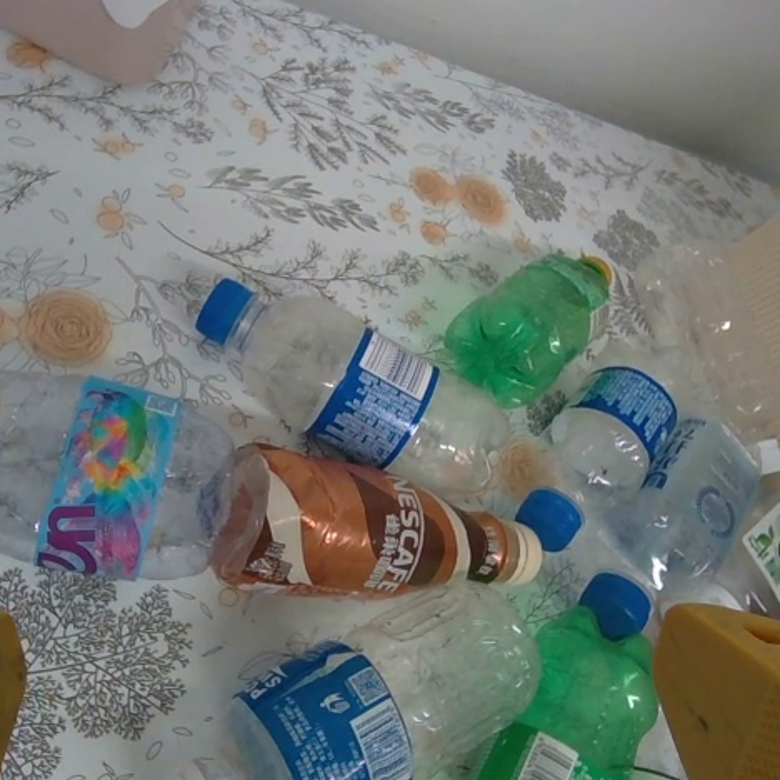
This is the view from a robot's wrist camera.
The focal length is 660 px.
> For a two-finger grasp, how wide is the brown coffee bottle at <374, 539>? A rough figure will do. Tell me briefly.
The brown coffee bottle at <374, 539> measures 5 cm across.
